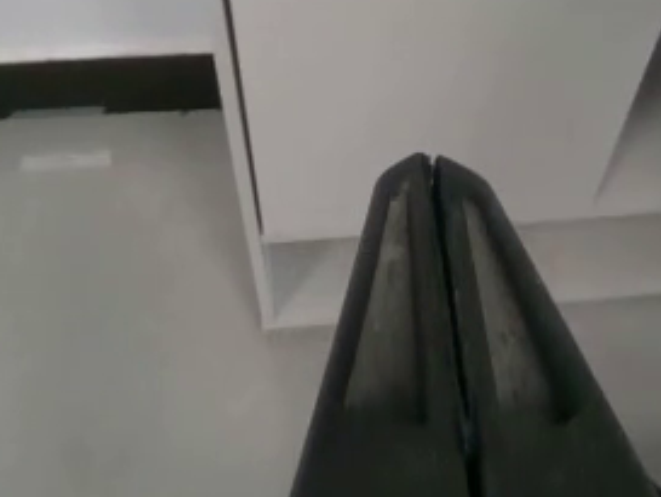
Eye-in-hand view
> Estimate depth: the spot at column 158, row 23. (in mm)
685 millimeters.
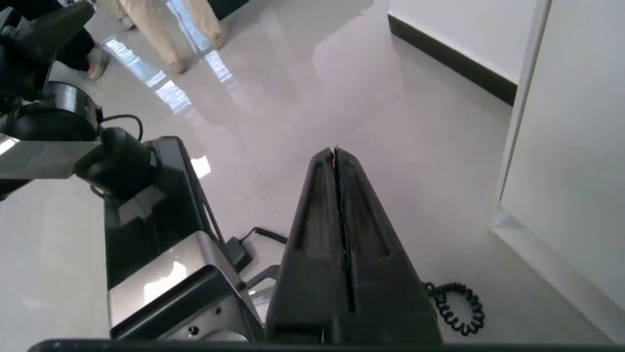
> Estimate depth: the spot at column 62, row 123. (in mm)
271 millimeters.
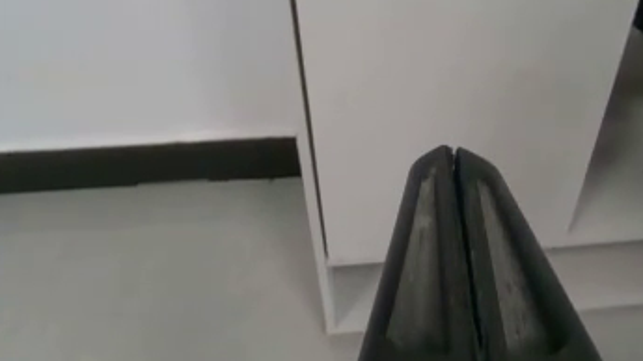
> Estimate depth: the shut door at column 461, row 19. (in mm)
392 millimeters.
